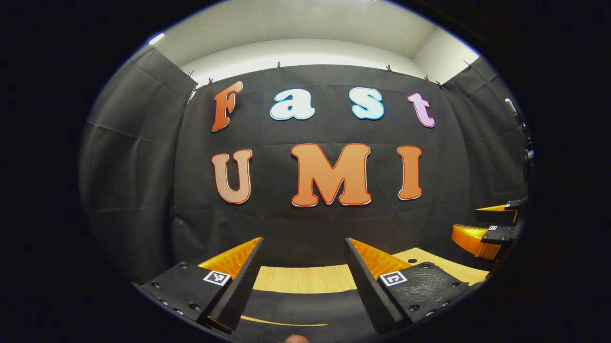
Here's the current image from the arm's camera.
Q: Find the distance between the point at (293, 256) and the camera. Use inches.
A: 28.2 in.
Q: What's the depth to the point at (366, 83)? Use inches.
A: 28.8 in.
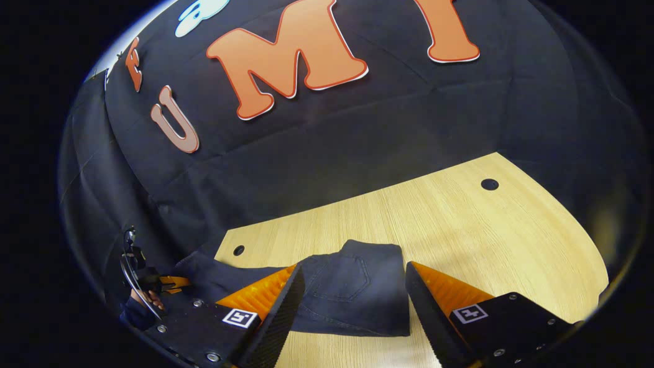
Q: Find the distance between the point at (472, 124) and the camera. Use inches.
A: 16.9 in.
Q: What's the depth to the point at (202, 119)? Use inches.
A: 20.5 in.
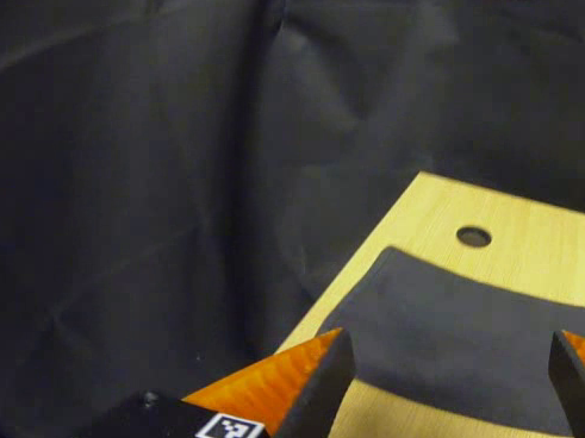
Q: Find the distance between the point at (267, 319) and the camera. Use inches.
A: 40.4 in.
Q: What's the depth to the point at (578, 254)? Use inches.
A: 18.9 in.
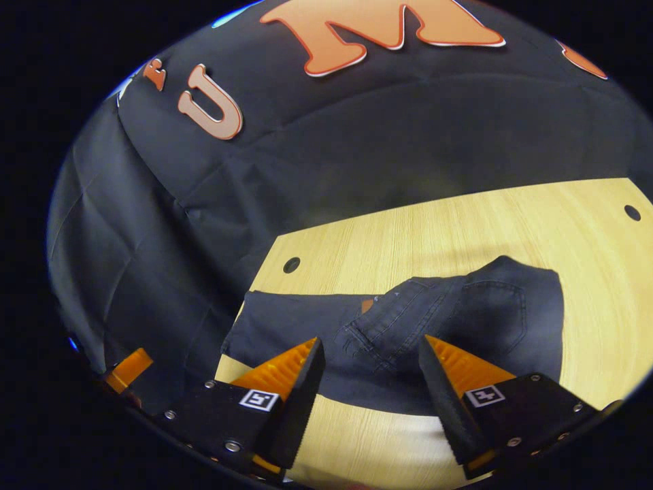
Q: Find the distance between the point at (528, 211) and the camera. Use inches.
A: 11.1 in.
Q: What's the depth to the point at (380, 155)? Use inches.
A: 16.1 in.
